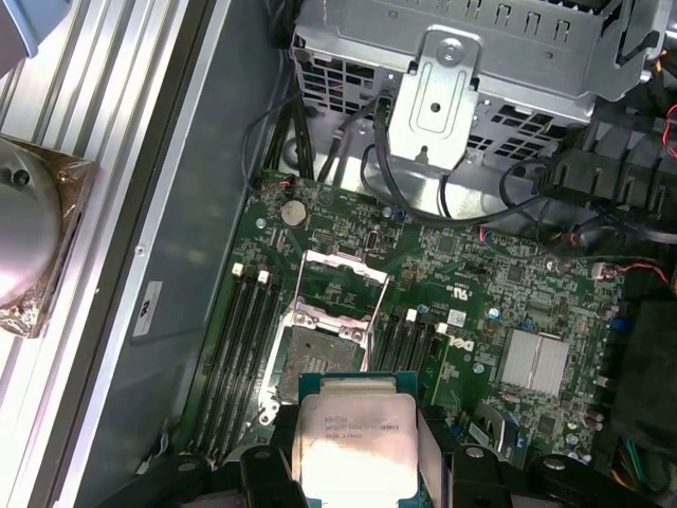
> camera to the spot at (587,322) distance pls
about 325 mm
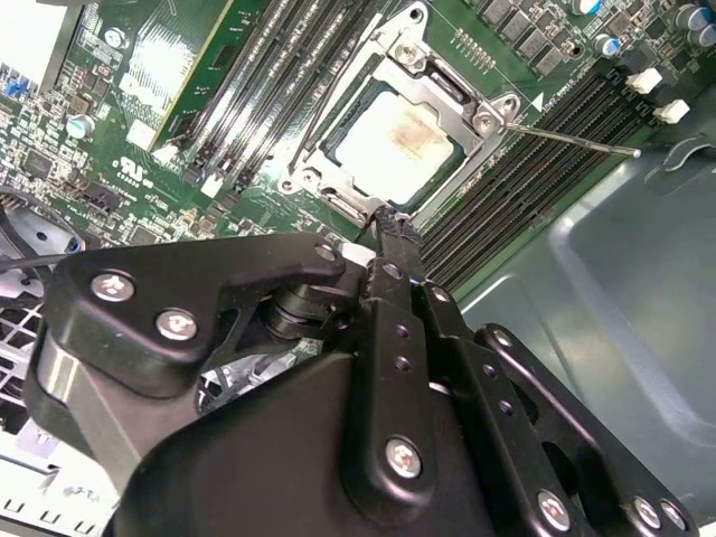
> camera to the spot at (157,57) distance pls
about 187 mm
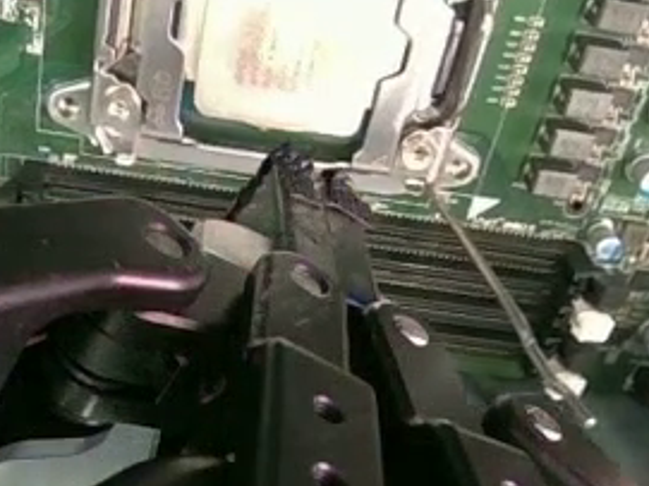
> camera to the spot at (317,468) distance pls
about 82 mm
